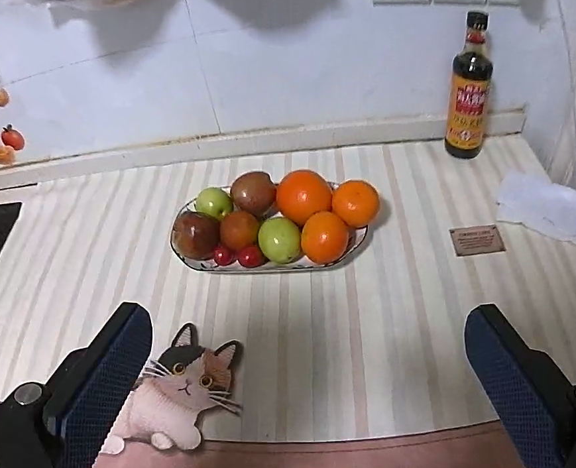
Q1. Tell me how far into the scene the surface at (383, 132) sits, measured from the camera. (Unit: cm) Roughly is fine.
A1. The depth is 66 cm.

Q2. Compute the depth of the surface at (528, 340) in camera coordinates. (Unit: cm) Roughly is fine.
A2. About 42 cm.

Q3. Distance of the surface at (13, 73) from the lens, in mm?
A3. Roughly 565 mm from the viewpoint.

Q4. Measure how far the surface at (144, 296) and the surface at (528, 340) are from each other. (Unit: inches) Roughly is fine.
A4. Close to 19 in.

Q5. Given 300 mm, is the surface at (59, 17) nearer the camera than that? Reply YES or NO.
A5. NO

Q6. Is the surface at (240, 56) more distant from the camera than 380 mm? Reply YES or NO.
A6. YES

